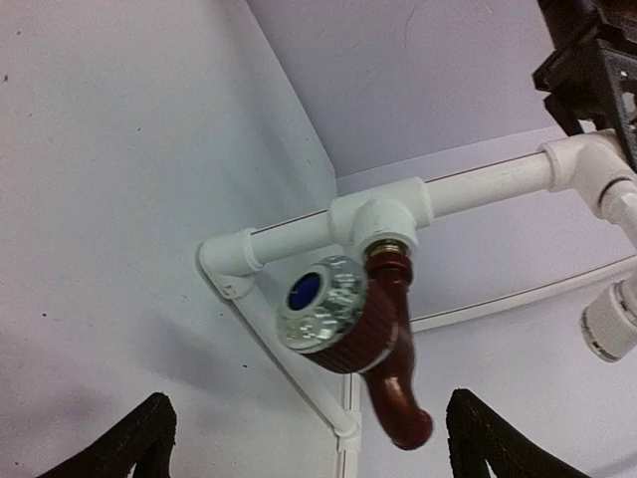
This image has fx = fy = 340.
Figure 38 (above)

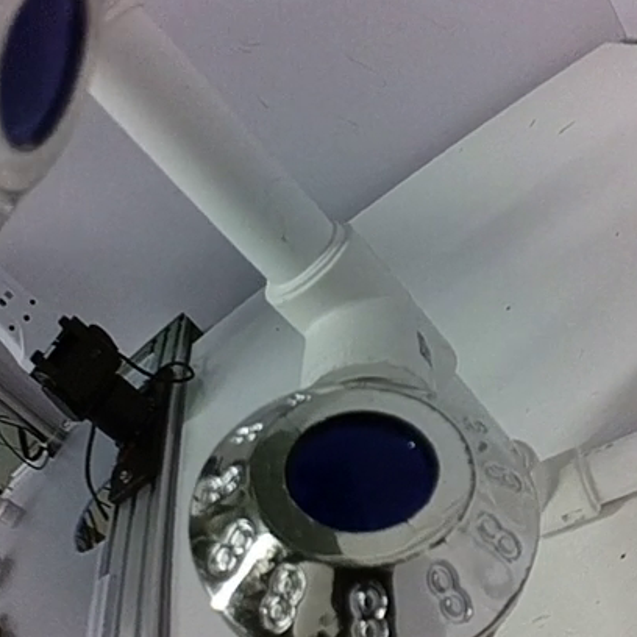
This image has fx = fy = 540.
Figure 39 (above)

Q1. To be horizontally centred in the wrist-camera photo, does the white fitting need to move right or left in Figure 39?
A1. right

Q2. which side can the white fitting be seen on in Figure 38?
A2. right

